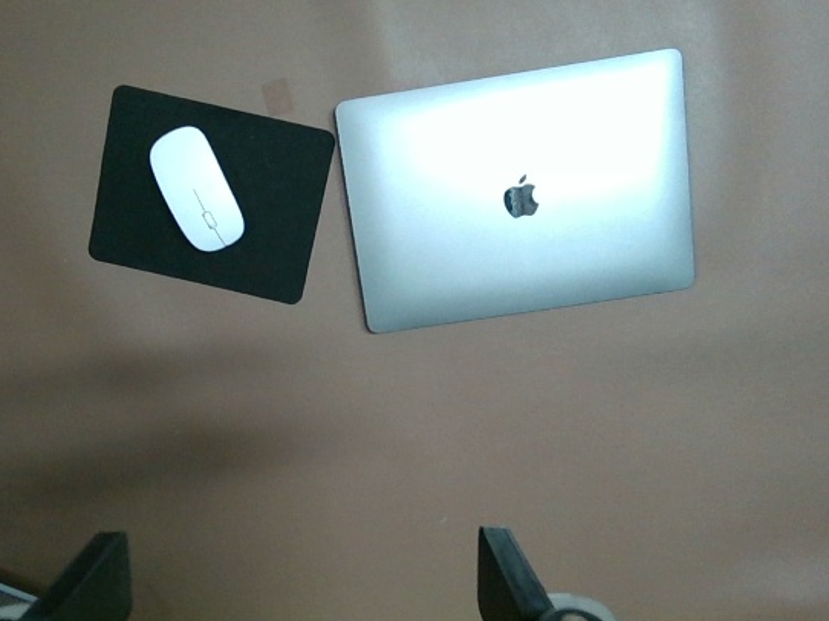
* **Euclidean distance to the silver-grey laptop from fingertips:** 17.3 in
